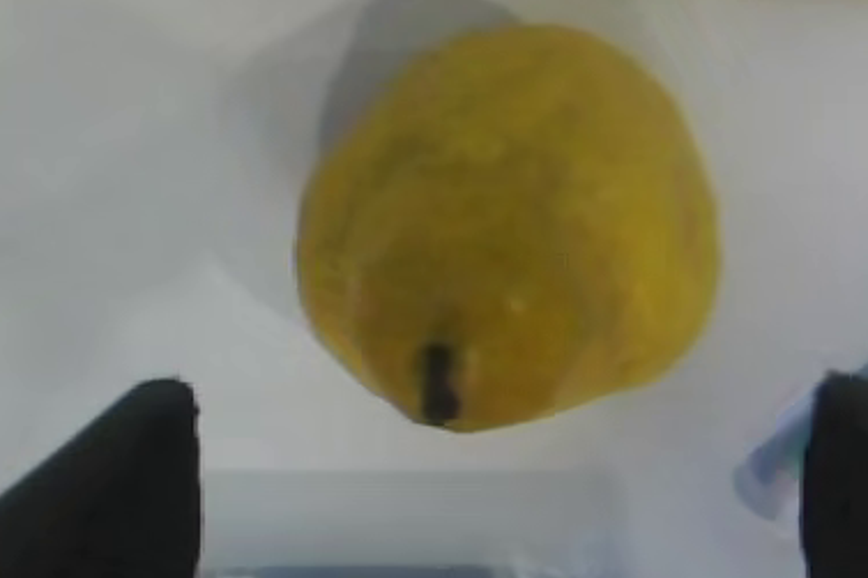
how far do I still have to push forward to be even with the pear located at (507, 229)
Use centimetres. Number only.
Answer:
4.1
